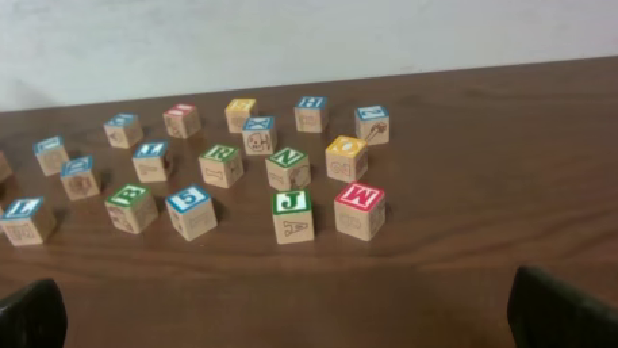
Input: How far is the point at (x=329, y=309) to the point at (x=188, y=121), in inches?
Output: 11.8 inches.
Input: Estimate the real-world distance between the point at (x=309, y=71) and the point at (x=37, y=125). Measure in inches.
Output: 15.2 inches.
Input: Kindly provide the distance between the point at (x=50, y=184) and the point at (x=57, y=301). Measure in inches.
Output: 16.9 inches.
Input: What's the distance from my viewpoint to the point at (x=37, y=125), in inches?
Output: 22.8 inches.
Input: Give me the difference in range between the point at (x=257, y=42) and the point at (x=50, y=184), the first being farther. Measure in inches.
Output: 4.8 inches.
